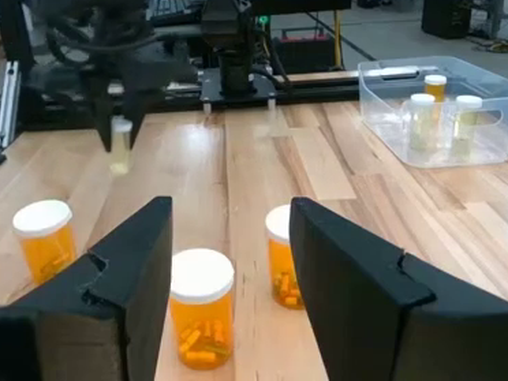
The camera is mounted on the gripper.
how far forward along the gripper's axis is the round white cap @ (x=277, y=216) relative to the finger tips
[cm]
17.9 cm.
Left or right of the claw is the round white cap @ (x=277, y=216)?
Right.
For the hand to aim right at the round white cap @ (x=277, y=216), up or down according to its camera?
Down.
